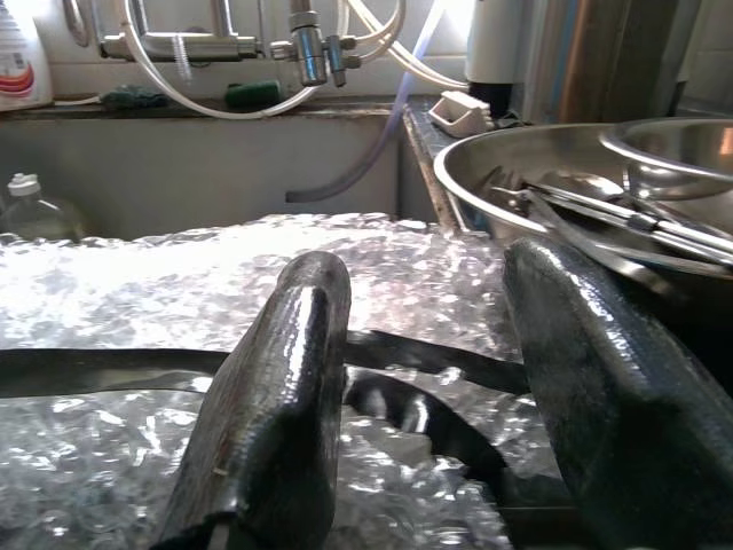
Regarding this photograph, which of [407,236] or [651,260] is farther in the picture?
[407,236]

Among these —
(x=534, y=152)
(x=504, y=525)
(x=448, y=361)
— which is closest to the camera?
(x=504, y=525)

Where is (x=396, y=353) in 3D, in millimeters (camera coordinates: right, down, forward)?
(8, 20, 105)

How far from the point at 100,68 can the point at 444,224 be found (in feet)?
1.759

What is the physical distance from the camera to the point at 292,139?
1.760ft

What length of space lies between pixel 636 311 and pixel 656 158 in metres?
0.123

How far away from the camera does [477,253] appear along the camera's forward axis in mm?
137

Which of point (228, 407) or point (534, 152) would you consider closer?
point (228, 407)

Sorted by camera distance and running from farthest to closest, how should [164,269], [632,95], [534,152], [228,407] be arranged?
[632,95] → [534,152] → [164,269] → [228,407]

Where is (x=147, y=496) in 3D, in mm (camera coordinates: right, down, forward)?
(-40, 42, 84)

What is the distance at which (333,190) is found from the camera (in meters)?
0.562

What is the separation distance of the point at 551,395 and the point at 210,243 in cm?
10.8

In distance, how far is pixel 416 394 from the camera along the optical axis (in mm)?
96

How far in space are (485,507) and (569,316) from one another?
0.118 ft

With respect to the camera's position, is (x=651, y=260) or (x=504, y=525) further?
(x=651, y=260)

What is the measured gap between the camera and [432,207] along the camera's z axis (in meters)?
0.261

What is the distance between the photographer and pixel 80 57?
1.844ft

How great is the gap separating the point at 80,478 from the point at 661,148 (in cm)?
23.5

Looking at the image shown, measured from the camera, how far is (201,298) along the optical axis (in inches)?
4.69

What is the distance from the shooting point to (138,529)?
83 millimetres

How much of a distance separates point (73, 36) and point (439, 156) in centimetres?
55.8

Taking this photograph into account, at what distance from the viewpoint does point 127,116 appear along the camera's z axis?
1.738 feet

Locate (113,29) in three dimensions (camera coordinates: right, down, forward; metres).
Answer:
(-0.278, -0.265, 0.512)
